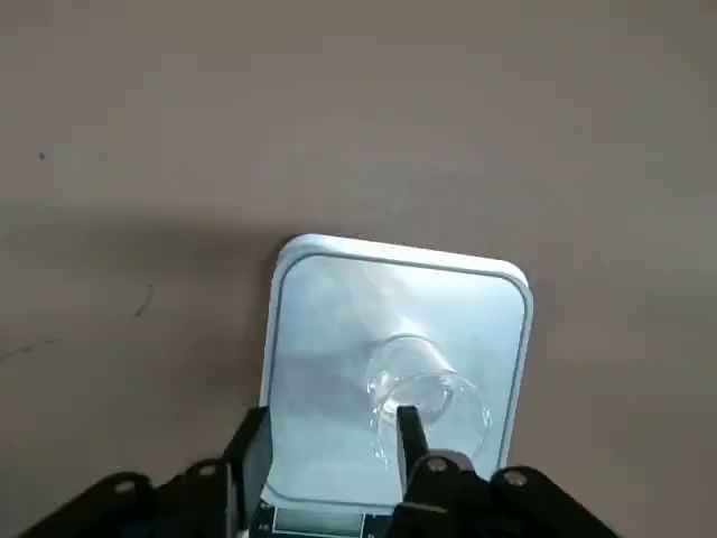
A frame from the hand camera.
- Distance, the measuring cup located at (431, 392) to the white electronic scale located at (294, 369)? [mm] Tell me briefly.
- Just about 73 millimeters.
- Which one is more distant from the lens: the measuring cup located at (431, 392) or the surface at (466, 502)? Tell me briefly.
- the measuring cup located at (431, 392)
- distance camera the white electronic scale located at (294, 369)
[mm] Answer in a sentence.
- That's 230 millimeters.
